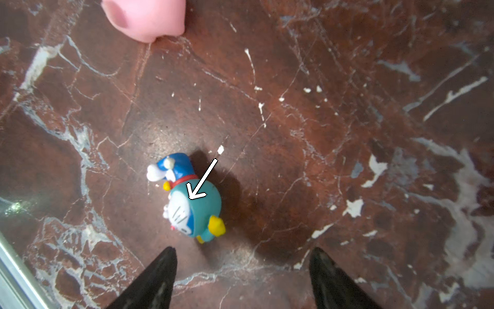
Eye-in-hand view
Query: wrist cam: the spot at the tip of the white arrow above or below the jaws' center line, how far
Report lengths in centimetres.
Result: Up 3.2 cm
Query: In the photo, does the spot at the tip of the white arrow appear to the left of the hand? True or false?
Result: True
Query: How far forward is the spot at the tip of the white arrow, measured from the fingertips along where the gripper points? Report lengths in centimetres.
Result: 0.6 cm
